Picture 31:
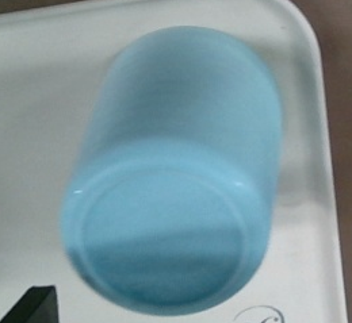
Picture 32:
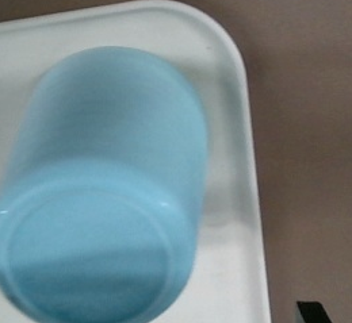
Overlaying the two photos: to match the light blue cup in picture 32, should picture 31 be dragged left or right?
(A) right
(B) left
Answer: B
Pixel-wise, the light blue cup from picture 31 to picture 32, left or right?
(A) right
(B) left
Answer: B
